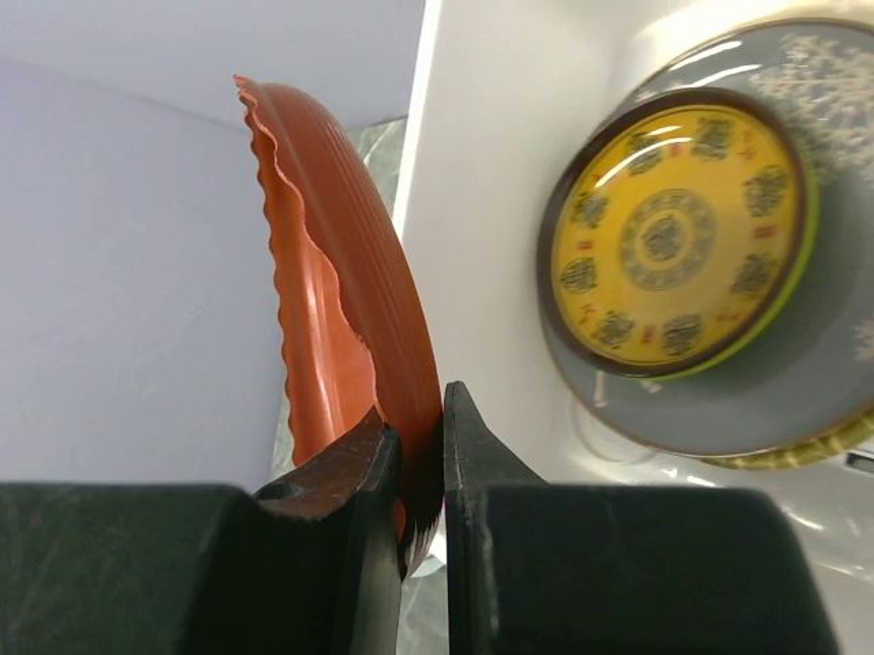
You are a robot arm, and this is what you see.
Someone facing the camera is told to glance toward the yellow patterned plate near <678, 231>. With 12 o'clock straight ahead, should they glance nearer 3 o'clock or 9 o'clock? 9 o'clock
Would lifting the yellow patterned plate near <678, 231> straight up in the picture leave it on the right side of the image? yes
